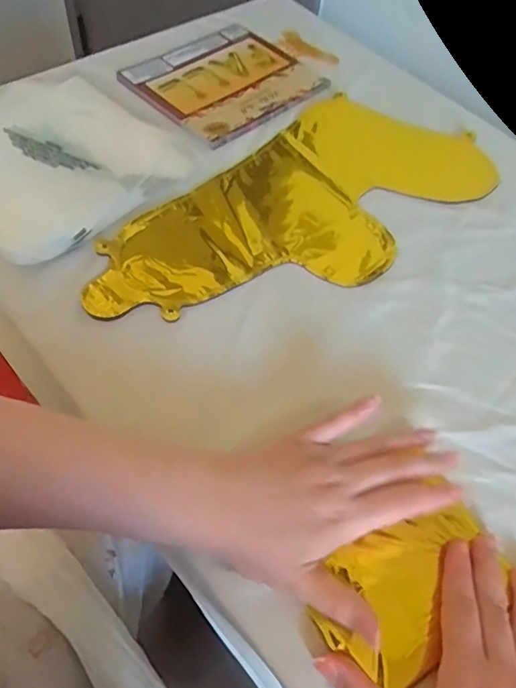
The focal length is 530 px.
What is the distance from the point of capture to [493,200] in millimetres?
555

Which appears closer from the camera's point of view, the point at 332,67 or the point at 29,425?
the point at 29,425

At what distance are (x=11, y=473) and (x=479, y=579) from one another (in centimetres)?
29.6

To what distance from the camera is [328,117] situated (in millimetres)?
608

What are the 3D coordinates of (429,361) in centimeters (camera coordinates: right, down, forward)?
(14.1, 1.5, 43.4)

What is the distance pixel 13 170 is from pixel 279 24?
0.460 m

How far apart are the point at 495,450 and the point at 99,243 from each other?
1.206 ft

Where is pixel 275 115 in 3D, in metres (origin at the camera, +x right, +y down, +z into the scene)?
(0.020, -0.263, 0.609)

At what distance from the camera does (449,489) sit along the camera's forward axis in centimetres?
34.4

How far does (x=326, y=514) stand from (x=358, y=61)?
599mm

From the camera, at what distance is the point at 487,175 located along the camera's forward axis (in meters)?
0.560

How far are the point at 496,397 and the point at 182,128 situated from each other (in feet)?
1.372

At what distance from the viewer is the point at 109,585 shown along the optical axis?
1.840ft

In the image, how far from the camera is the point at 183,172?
53.7 centimetres

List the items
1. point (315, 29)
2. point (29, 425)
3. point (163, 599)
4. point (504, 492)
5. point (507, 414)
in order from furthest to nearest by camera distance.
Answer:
1. point (315, 29)
2. point (163, 599)
3. point (507, 414)
4. point (504, 492)
5. point (29, 425)

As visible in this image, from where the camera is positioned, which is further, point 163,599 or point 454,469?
point 163,599

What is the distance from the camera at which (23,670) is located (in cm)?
47.2

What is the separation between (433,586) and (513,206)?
1.310 feet

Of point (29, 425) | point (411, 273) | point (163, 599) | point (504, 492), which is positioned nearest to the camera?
point (29, 425)

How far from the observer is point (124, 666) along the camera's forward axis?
502 mm

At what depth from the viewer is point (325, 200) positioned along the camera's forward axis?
1.783 feet

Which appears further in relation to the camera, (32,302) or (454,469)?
(32,302)

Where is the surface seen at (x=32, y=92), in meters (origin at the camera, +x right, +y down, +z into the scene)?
(-0.253, -0.283, 0.595)
